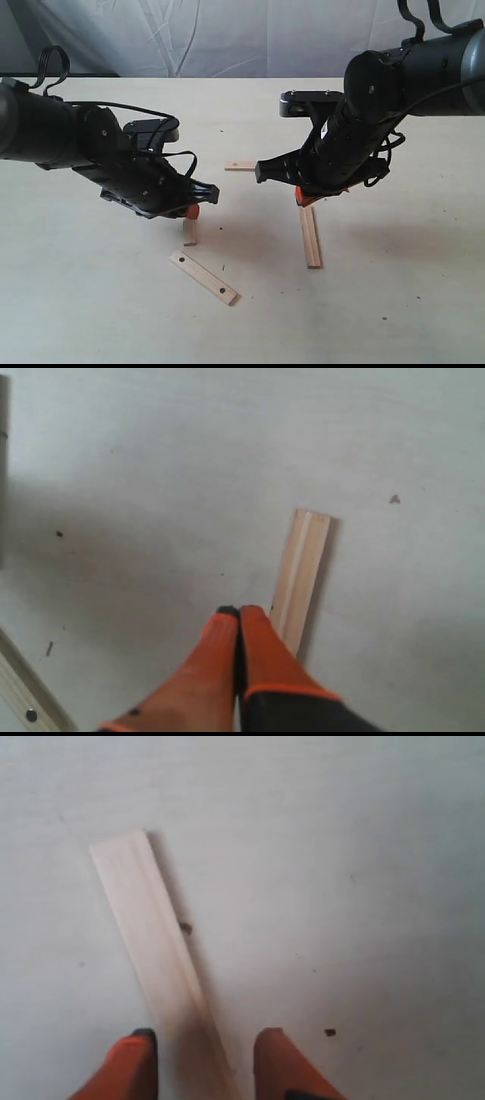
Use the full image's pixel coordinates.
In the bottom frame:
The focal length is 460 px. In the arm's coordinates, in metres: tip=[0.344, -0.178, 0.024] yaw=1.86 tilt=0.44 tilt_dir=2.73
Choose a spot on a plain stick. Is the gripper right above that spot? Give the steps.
Plain stick: at (173, 997)
Where the gripper would land: (183, 1035)
Offset right in the image ≈ -0.003 m
Offset up in the image ≈ 0.012 m
Image right, in the arm's axes = (cos(yaw), sin(yaw)) = (cos(1.86), sin(1.86)) = (-0.285, 0.958)
Image up, in the arm's axes = (-sin(yaw), cos(yaw)) = (-0.958, -0.285)
Move = offset right · image right + offset up · image up = -0.003 · (-0.285, 0.958) + 0.012 · (-0.958, -0.285) = (-0.011, -0.006) m
New position = tip + move = (0.344, -0.178) + (-0.011, -0.006) = (0.333, -0.184) m
Distance to move = √((-0.011)² + (-0.006)²) = 0.013 m
Lined up (within 0.02 m)? 0.013 < 0.02, so yes
